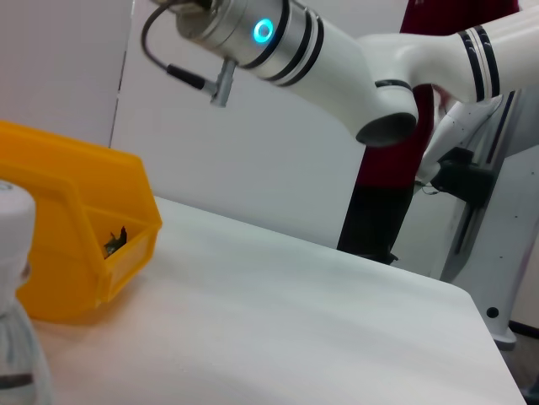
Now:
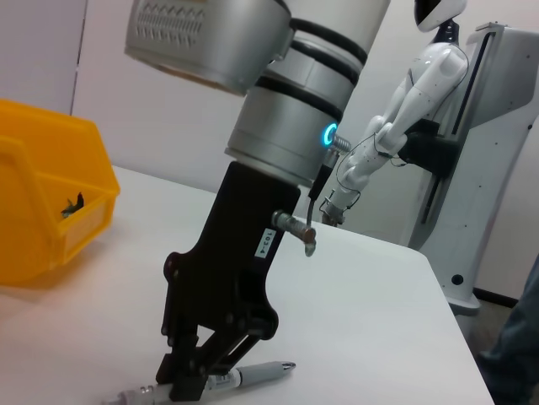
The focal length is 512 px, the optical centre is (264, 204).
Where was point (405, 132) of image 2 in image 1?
[438, 160]
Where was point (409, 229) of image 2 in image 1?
[442, 259]
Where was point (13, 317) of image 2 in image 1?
[58, 357]
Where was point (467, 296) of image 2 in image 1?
[503, 330]
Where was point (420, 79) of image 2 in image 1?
[453, 107]
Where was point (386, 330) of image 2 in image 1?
[436, 376]
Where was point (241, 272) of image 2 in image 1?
moved
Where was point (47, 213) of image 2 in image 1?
[95, 251]
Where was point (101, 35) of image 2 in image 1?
[142, 68]
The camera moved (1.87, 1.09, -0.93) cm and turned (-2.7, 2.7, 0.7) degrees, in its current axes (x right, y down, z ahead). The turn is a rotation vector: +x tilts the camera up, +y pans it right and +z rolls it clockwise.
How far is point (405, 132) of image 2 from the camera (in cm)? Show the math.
Same point in image 1: (438, 160)
Lens distortion: small
Without the rotation = (438, 160) rotated by (2.7, -2.7, -0.7) degrees = (412, 134)
Shift in x = 412 - 405 = 7 px, too small to triangulate
Depth: about 186.4 cm
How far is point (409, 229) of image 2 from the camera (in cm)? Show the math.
Same point in image 1: (442, 259)
Lens distortion: small
Without the rotation = (442, 259) rotated by (2.7, -2.7, -0.7) degrees = (415, 232)
Shift in x = 415 - 409 = 6 px, too small to triangulate
Depth: about 208.9 cm
